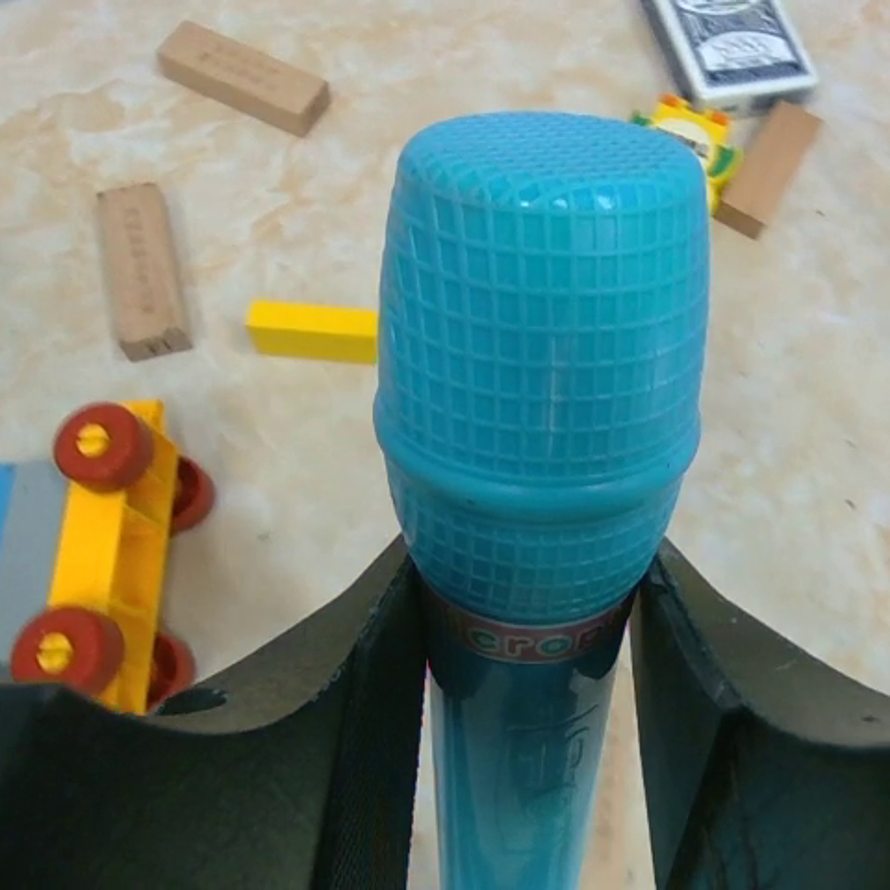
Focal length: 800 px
Looking at the gripper camera image, is the wooden block near (x=217, y=65) wider than 44 millimeters? Answer in JSON.
=> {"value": false}
In the wrist camera image, does the blue microphone need to be moved right or left to be at the colourful toy vehicle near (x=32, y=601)? Answer in JSON.
=> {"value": "left"}
Which side of the image would the wooden block near (x=217, y=65) move toward on its way to the blue microphone, the left or the right? Answer in JSON.
=> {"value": "right"}
The wooden block near (x=217, y=65) is the goal; which way does the colourful toy vehicle move relative to the camera: farther or closer? Answer in JSON.
=> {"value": "farther"}
If the robot picked up the blue microphone and carried it over to the wooden block near (x=217, y=65), would it move up or down in the image? Answer in JSON.
=> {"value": "up"}
Using the colourful toy vehicle as the origin, is the wooden block near (x=217, y=65) up or down along the image's vertical axis? Answer in JSON.
=> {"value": "up"}
The blue microphone is fixed in place. Closer to the camera or farther from it: which way does the wooden block near (x=217, y=65) have to go to reach it? Answer in JSON.
=> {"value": "closer"}
